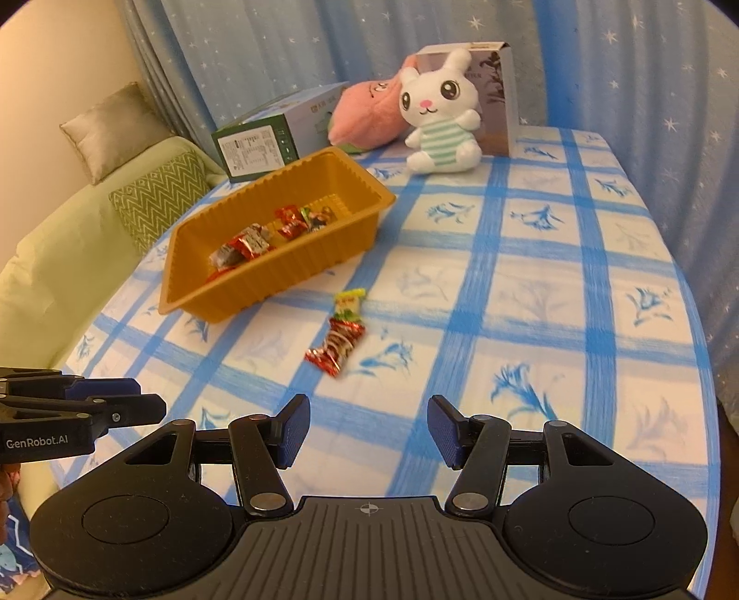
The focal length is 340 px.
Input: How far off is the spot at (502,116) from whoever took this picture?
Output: Roughly 43.1cm.
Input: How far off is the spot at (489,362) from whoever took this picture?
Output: Roughly 26.1cm.
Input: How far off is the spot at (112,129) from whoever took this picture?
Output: Roughly 101.1cm.
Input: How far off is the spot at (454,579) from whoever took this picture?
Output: Roughly 3.9cm.
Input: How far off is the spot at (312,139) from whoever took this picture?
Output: Roughly 59.2cm.
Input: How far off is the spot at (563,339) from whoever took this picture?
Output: Roughly 25.4cm.
